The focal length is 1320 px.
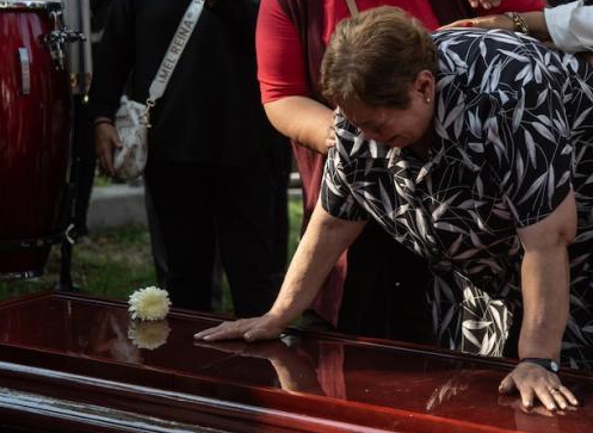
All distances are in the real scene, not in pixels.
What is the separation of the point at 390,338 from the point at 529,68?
3.20 ft

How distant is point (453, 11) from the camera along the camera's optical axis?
2810 mm

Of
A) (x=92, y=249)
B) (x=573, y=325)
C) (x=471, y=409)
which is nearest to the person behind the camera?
(x=471, y=409)

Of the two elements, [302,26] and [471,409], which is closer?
[471,409]

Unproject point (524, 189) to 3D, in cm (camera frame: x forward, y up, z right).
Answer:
(223, 5, 38)

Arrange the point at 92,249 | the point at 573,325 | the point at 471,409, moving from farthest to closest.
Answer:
the point at 92,249, the point at 573,325, the point at 471,409

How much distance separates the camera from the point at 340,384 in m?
2.25

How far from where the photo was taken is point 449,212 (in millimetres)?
2413

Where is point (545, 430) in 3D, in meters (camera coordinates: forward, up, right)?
(2.00, -0.32, 0.38)

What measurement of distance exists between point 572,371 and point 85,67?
7.74ft

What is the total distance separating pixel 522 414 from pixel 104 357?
784 mm

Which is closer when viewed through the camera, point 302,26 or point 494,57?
point 494,57

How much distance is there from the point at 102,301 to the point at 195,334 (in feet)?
1.35

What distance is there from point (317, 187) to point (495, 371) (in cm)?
75

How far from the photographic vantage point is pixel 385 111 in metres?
2.22

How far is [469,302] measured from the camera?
272 centimetres

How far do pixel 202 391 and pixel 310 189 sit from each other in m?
0.86

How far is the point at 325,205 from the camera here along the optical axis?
2.54m

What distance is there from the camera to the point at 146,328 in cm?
270

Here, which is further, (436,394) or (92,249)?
(92,249)

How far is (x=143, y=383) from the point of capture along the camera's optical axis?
2.30 meters

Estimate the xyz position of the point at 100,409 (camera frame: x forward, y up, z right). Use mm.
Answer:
(2280, -335, -339)

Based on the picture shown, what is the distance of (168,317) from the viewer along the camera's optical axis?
2.81m
